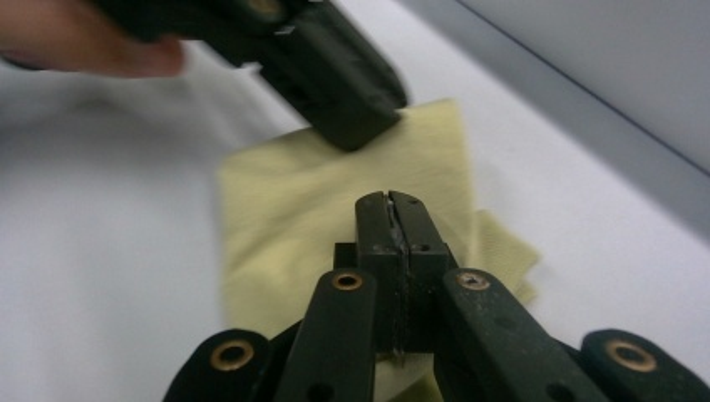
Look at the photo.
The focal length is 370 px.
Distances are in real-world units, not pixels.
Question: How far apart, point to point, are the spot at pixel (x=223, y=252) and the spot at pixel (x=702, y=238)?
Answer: 0.173 metres

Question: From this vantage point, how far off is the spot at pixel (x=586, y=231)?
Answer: 0.133 metres

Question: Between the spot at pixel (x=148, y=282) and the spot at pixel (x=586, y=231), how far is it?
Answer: 0.160 metres

